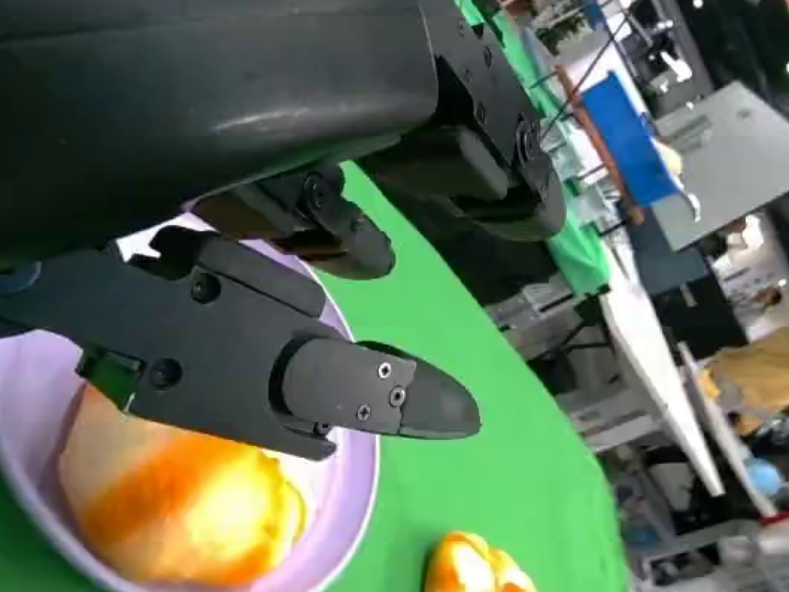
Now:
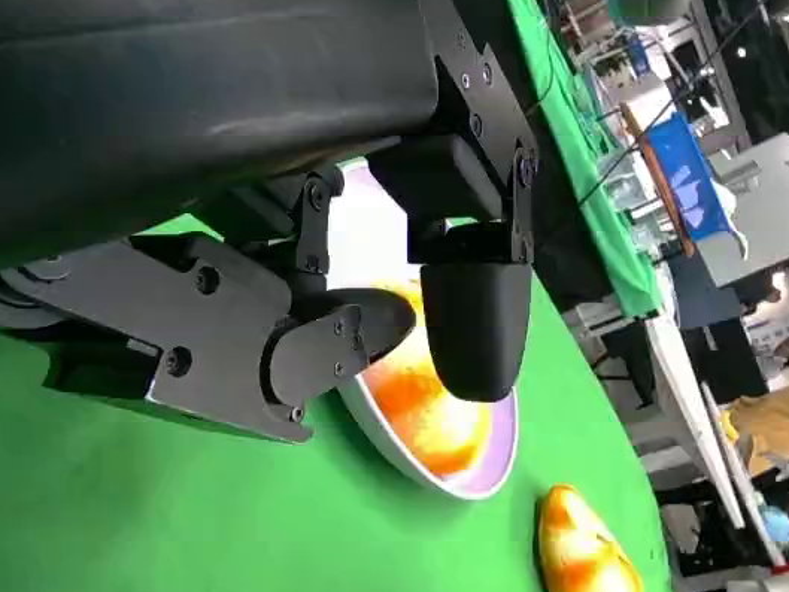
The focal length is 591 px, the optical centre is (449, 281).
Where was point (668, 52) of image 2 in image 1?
[625, 9]
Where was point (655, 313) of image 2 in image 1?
[607, 288]
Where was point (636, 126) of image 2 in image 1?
[571, 88]
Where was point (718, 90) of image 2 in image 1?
[678, 42]
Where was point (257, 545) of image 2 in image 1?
out of view
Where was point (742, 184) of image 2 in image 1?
[694, 139]
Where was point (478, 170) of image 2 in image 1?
moved
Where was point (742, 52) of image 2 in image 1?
[698, 3]
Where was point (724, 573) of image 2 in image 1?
[716, 528]
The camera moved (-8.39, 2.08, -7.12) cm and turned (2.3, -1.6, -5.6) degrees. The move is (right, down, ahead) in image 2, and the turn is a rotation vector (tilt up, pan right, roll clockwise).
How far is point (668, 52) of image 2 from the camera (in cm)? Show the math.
In image 1: (625, 9)
Lens distortion: small
Without the rotation = (625, 9) rotated by (-2.3, 1.6, 5.6) degrees = (664, 54)
Parallax in x = 664 - 668 = -4 px, too small to triangulate
Estimated depth ≈ 573.6 cm
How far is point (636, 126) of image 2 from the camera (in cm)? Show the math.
In image 1: (571, 88)
Lens distortion: small
Without the rotation = (571, 88) rotated by (-2.3, 1.6, 5.6) degrees = (604, 126)
Parallax in x = 604 - 636 = -32 px
Pixels from centre = 604 - 449 = 155 px
Depth = (focal length * move right - pixels from centre * move ahead) / parallax = (591 * (-8.39) - 155 * (-7.12)) / (-32) = (-4958.49 - (-1103.6)) / (-32) = -3854.89 / (-32) = 120.5 cm
